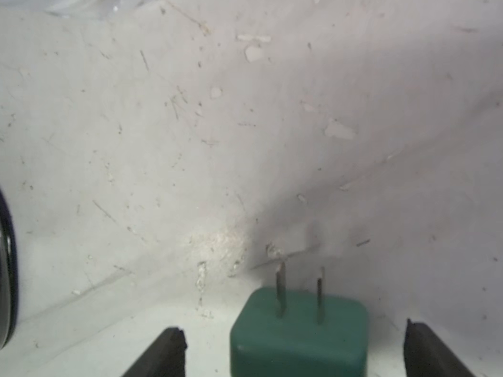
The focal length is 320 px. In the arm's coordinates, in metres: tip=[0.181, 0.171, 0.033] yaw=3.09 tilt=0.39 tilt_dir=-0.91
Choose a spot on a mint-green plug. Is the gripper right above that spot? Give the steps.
Mint-green plug: at (298, 376)
Going straight down, the gripper lands at: (293, 343)
Error right in the picture ≈ 0.002 m
Error up in the picture ≈ -0.007 m
Picture right, in the arm's axes = (cos(yaw), sin(yaw)) = (cos(3.09), sin(3.09)) = (-0.999, 0.052)
Picture up, in the arm's axes = (-sin(yaw), cos(yaw)) = (-0.052, -0.999)
Move = error right · picture right + error up · picture up = 0.002 · (-0.999, 0.052) + (-0.007) · (-0.052, -0.999) = (-0.002, 0.007) m
New position = tip + move = (0.181, 0.171) + (-0.002, 0.007) = (0.179, 0.178) m
Distance to move = √((-0.002)² + 0.007²) = 0.007 m
Lined up (within 0.02 m)? 0.007 < 0.02, so yes
